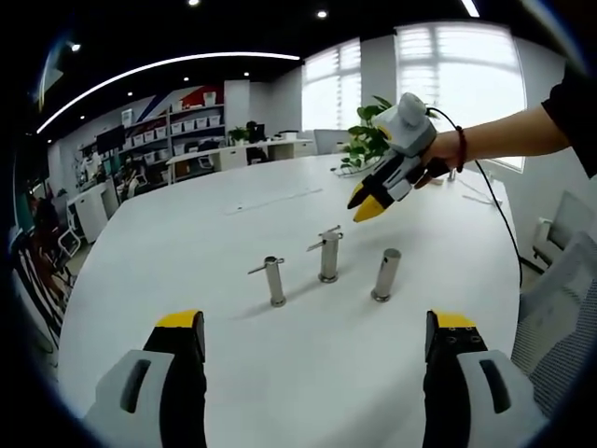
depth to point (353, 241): 33.5 cm
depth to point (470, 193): 64.7 cm
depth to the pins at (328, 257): 23.1 cm
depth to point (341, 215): 42.8 cm
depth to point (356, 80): 264.3 cm
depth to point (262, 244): 32.8 cm
